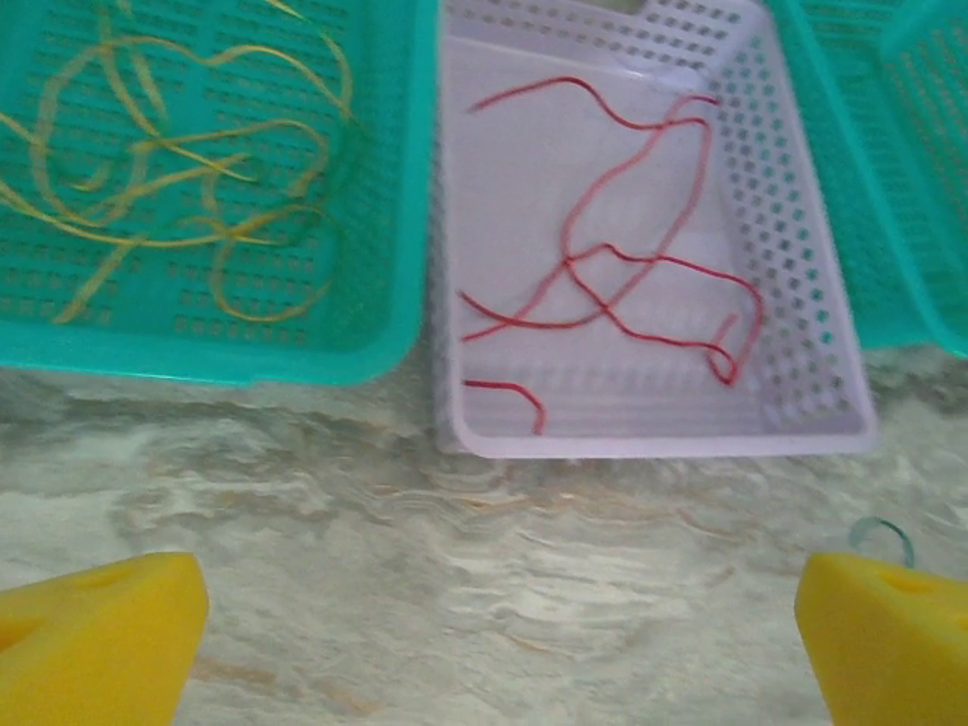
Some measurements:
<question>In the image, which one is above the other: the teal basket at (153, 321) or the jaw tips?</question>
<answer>In the image, the teal basket at (153, 321) is above the jaw tips.</answer>
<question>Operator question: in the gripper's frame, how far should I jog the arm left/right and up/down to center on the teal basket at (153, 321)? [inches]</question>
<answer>Go 7.3 in to the left and 1.7 in down.</answer>
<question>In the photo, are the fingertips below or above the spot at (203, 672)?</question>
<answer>In the photo, the fingertips are above the spot at (203, 672).</answer>
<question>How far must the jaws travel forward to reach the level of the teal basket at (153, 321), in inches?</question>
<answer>About 8.8 in, forward only.</answer>
